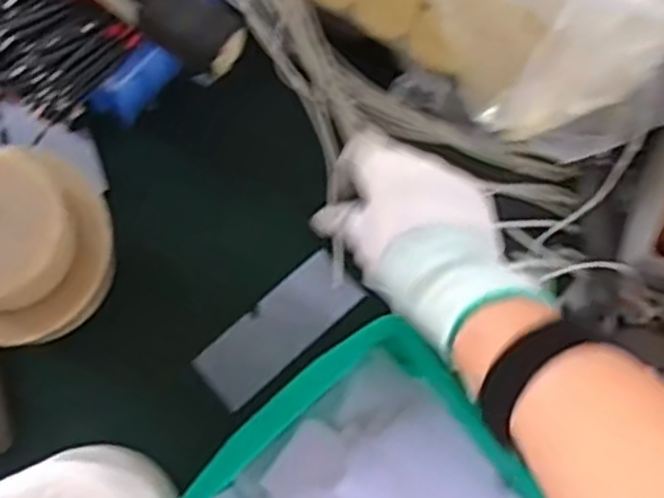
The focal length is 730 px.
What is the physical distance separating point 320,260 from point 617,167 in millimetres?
211

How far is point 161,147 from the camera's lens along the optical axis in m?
0.54

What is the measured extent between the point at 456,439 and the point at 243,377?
14.0 cm

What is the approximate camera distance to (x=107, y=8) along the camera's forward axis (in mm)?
426

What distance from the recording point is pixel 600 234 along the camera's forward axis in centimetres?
53.2

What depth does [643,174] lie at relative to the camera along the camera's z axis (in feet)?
1.75

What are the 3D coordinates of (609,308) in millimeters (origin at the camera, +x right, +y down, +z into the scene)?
(181, 37, 522)

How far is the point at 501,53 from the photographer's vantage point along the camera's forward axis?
478mm

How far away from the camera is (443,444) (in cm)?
45.1

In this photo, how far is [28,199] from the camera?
0.35 m

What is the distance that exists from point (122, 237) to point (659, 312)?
366 millimetres

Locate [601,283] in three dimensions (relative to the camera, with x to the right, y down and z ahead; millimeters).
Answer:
(178, 21, 524)

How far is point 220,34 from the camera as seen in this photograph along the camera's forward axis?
0.40m

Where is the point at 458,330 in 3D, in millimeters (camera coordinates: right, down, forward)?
(60, 39, 380)

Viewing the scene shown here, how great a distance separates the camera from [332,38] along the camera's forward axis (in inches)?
20.52

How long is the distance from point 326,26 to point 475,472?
0.31 meters
